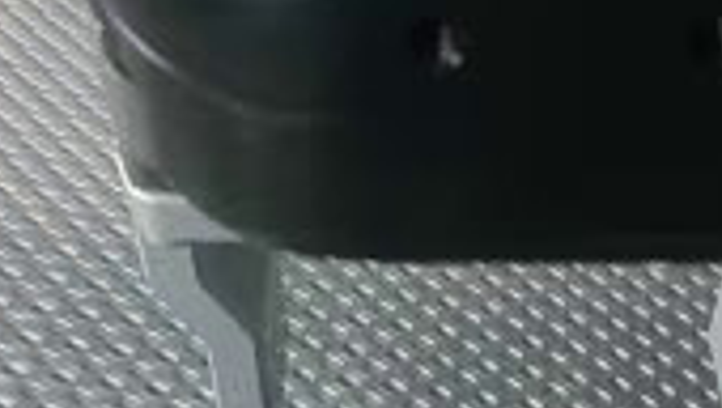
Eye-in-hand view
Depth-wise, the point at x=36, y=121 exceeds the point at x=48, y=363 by 5.6 inches.
